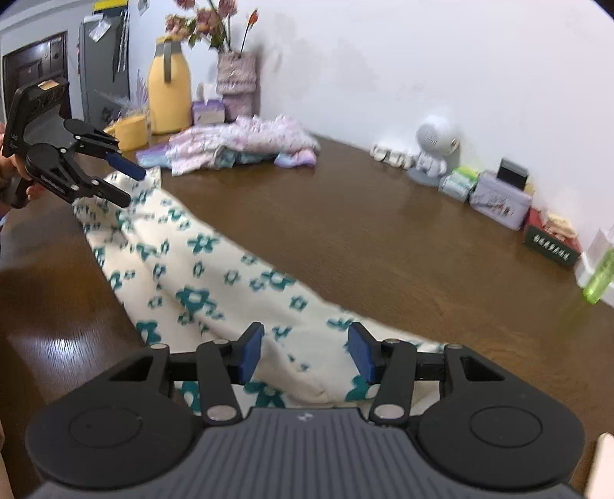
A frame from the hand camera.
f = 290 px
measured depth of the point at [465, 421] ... 4.8cm
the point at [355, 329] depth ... 12.8cm
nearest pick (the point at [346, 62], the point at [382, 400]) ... the point at [382, 400]
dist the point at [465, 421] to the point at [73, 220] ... 50.0cm
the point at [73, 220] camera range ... 33.5cm
